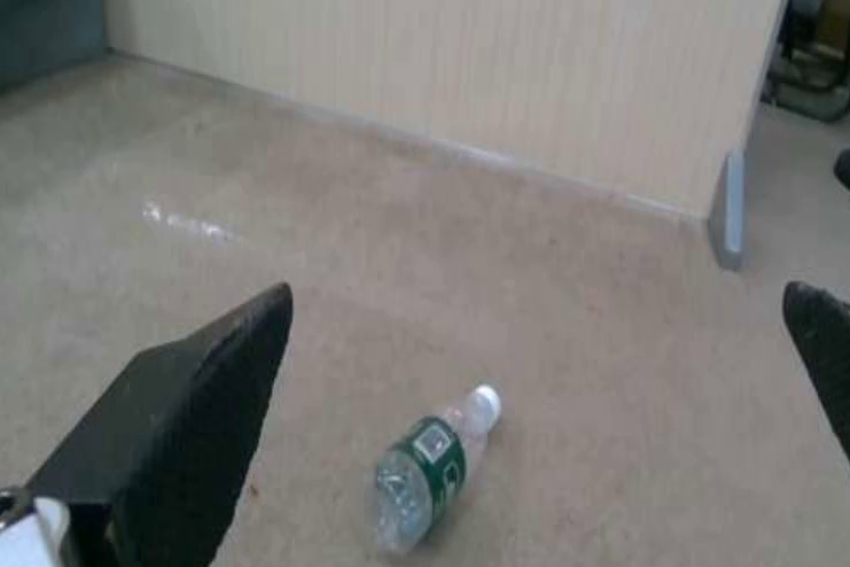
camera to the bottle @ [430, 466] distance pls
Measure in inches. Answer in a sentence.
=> The bottle @ [430, 466] lies at roughly 17 in from the camera.
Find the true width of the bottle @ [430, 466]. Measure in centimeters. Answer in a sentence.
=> The physical width of the bottle @ [430, 466] comes out to 6 cm.
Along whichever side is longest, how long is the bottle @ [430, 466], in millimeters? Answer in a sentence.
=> The length of the bottle @ [430, 466] is about 164 mm.
